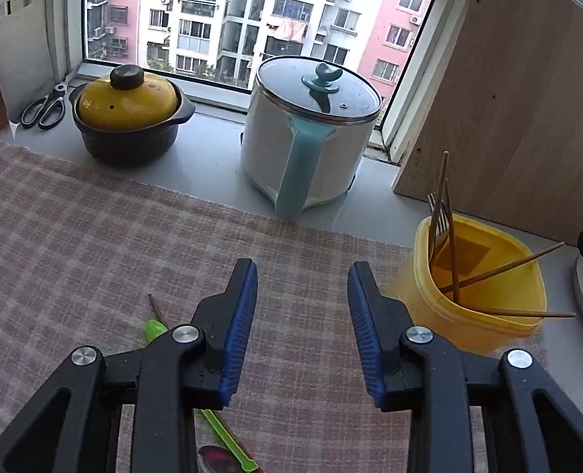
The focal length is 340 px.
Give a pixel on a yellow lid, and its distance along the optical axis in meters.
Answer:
(127,106), 0.380 meters

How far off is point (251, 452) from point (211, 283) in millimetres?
184

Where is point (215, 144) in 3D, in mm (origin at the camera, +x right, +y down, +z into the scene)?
(-121, -143, 516)

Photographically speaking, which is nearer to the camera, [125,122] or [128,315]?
[128,315]

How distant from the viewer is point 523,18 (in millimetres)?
321

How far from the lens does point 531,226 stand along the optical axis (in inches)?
21.58

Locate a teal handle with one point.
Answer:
(310,133)

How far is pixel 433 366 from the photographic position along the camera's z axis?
70mm

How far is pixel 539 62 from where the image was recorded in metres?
0.357

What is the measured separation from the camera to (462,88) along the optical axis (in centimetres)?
40.9

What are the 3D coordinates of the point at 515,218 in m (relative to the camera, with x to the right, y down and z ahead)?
(0.417, -0.019, 0.540)

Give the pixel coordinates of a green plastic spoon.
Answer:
(155, 330)

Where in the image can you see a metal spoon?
(219, 471)

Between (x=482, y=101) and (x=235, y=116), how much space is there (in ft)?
1.356

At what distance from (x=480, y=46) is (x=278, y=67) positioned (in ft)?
0.942

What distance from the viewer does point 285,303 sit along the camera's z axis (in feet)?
1.220

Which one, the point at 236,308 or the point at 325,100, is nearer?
the point at 236,308

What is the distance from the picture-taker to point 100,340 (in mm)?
291

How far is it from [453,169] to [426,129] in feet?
0.287

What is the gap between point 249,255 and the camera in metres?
0.399

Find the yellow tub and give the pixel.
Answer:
(477, 322)

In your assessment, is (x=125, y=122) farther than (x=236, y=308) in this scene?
Yes
